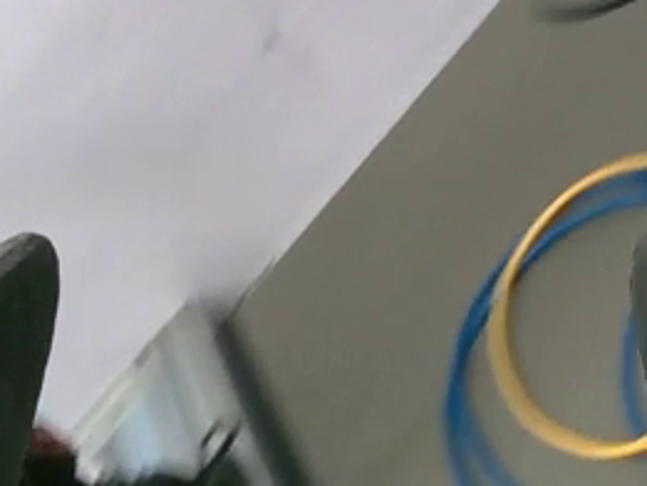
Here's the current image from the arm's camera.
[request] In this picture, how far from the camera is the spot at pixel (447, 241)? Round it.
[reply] around 0.77 metres
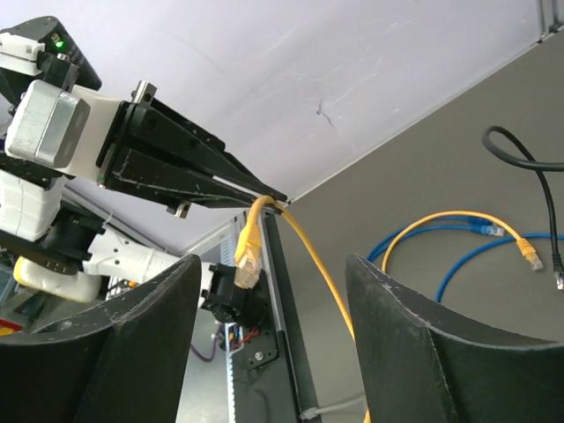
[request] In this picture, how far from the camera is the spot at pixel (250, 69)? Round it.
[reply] around 0.67 metres
